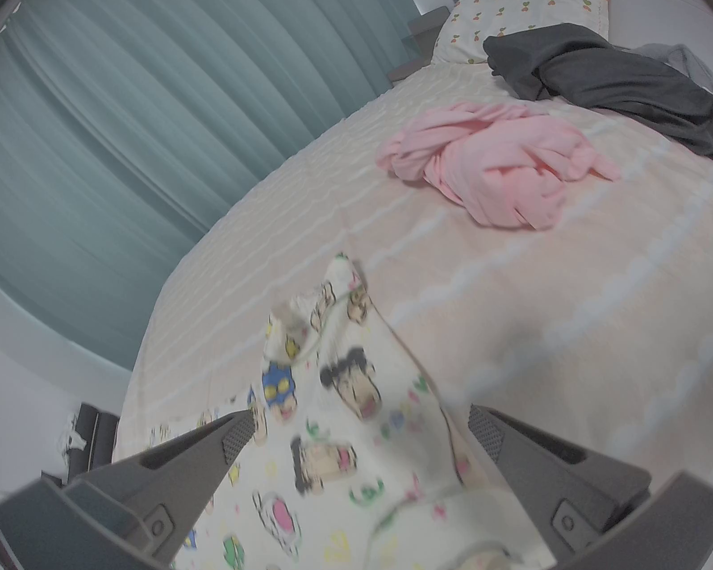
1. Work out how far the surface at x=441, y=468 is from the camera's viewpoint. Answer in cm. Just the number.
9.4
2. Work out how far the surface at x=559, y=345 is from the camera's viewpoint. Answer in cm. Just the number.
11.0
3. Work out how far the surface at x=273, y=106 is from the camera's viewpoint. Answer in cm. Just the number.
89.9
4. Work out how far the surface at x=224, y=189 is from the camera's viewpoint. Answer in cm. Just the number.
105.2
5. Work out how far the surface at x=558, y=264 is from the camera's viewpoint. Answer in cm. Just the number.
13.6
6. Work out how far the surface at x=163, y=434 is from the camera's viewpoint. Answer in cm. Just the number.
27.6
